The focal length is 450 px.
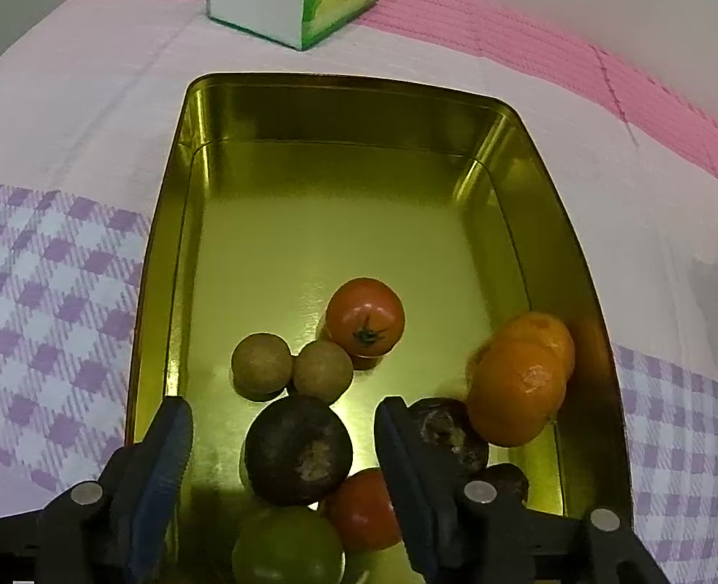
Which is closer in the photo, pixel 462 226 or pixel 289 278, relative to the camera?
pixel 289 278

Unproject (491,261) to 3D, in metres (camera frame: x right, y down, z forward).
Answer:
(0.070, -0.016, 0.227)

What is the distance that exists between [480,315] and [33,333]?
0.694 feet

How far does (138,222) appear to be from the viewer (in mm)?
198

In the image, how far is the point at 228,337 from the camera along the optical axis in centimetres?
18.1

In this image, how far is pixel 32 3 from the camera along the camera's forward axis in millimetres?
434

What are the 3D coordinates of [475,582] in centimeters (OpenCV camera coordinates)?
(2.0, 4.5, 5.7)

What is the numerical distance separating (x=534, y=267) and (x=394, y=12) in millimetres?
290

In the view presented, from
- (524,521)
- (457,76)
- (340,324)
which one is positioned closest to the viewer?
(524,521)

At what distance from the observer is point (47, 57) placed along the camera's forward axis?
25.5 cm

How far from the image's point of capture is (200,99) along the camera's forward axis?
0.636 feet

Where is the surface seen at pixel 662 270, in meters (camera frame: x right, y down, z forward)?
(0.217, -0.015, 0.262)

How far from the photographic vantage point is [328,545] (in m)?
0.126

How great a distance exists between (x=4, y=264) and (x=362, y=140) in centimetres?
20.7

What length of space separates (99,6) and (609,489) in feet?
1.663

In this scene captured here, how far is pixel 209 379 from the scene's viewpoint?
0.560 ft

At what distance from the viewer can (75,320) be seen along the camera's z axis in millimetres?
168

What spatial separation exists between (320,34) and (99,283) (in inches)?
9.62

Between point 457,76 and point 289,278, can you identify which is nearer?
point 289,278

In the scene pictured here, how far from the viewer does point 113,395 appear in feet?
0.519

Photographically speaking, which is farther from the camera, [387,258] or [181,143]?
[387,258]

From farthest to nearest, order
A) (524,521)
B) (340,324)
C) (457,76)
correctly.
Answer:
1. (457,76)
2. (340,324)
3. (524,521)

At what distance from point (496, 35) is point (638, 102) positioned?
177 millimetres
